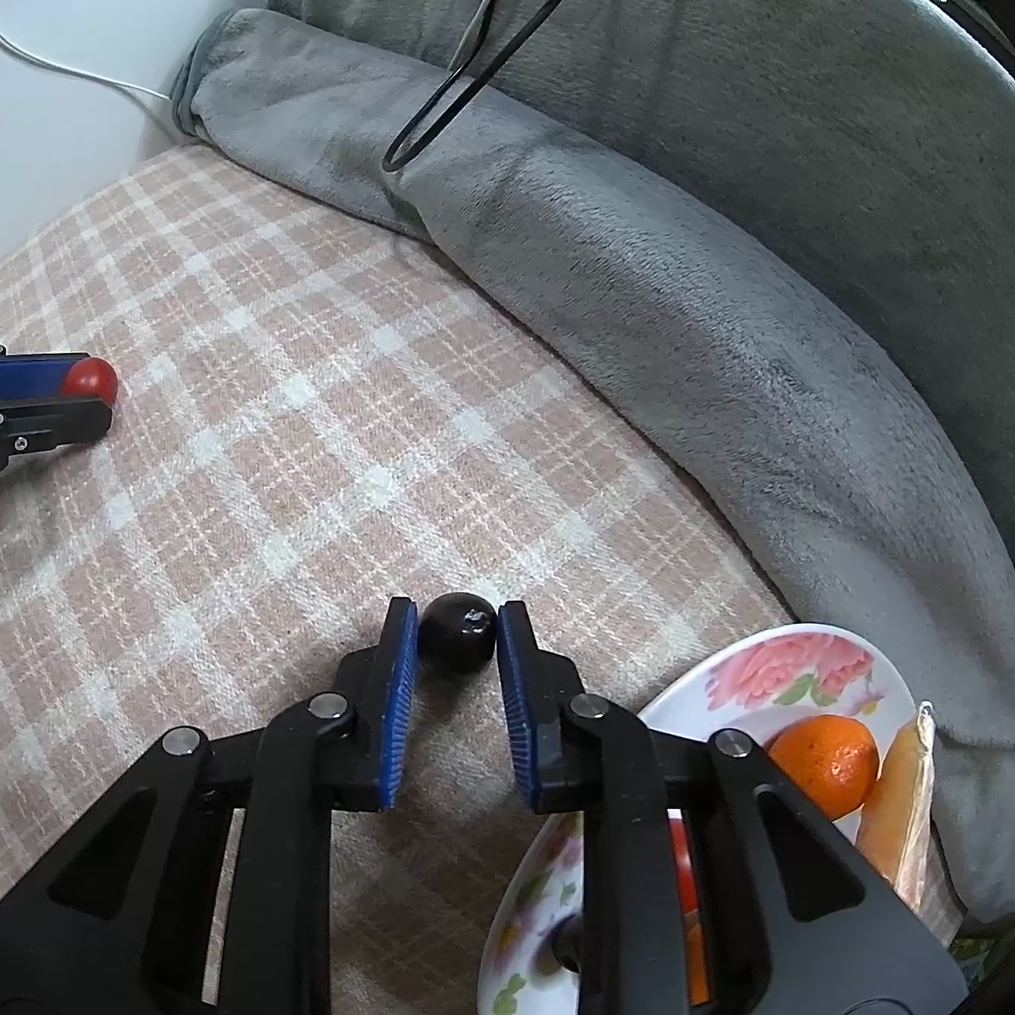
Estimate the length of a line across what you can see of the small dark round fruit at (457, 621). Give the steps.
Real span ≈ 2.2 cm
Edge pixels: (457, 592), (457, 673)
Span in pixels = 673 - 592 = 81 px
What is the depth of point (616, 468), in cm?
16.4
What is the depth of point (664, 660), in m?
0.139
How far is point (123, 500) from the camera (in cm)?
14.1
